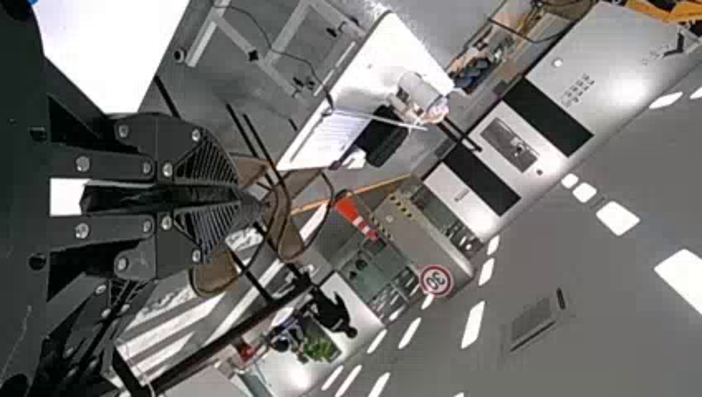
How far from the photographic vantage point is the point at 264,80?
6.427ft

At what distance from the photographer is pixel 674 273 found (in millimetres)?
2640

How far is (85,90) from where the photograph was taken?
45.3cm

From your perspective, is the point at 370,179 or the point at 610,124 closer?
the point at 370,179

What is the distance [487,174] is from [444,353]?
5.756m

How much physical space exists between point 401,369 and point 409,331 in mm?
1757

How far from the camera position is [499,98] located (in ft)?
30.201

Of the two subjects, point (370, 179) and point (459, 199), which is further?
point (459, 199)

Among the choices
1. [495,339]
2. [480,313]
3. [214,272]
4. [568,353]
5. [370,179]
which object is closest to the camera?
[214,272]

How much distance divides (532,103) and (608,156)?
2.426 meters

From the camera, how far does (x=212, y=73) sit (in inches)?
65.48

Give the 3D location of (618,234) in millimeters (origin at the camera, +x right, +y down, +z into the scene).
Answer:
(2994, 416, 3983)

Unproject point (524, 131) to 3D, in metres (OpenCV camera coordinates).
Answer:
(4.393, -1.676, 9.087)

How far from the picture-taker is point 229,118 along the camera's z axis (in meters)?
2.000

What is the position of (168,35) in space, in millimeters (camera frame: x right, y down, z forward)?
(-245, -217, 475)

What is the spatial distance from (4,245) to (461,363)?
4995mm

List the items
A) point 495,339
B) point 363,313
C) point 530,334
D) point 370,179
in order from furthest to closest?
point 363,313
point 370,179
point 495,339
point 530,334

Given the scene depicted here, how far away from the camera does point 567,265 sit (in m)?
4.372

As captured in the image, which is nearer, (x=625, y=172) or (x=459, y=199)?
(x=625, y=172)

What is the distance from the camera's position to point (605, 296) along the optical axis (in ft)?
10.370

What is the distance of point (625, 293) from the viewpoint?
2.978 m

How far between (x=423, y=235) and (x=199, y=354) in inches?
274.14

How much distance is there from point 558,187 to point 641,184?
3840mm
